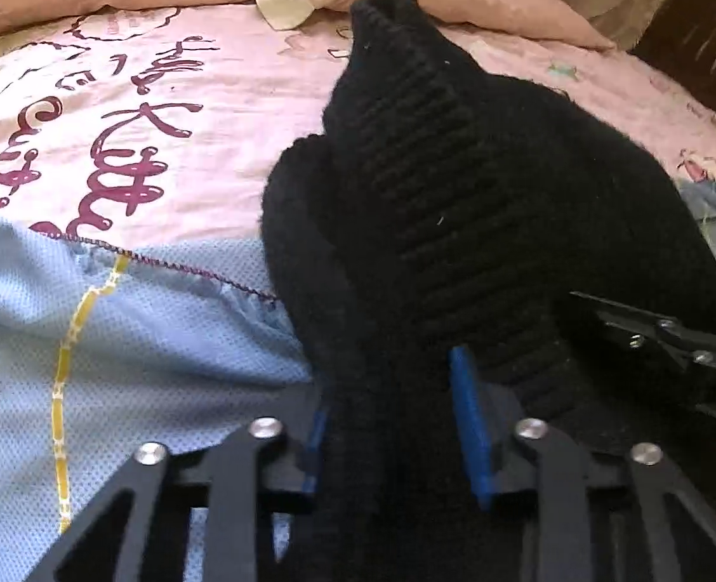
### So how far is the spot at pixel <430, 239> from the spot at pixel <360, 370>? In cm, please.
5.0

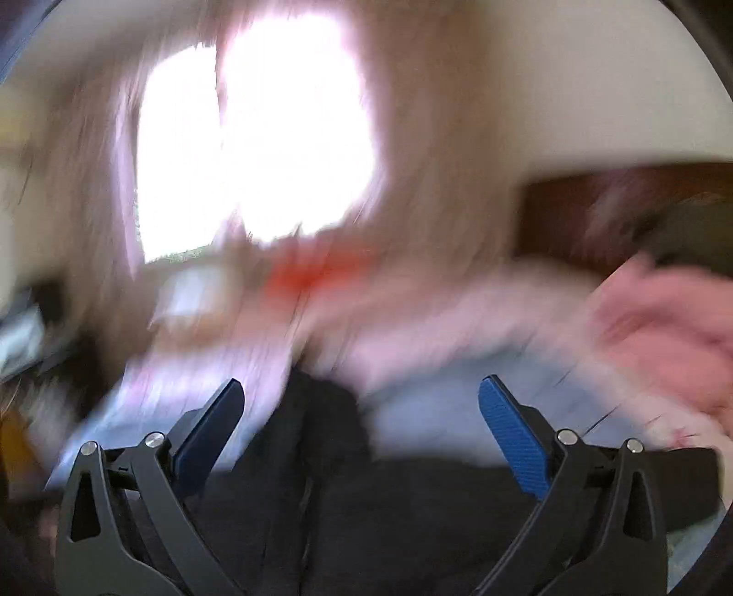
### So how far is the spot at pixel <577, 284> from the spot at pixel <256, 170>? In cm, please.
153.3

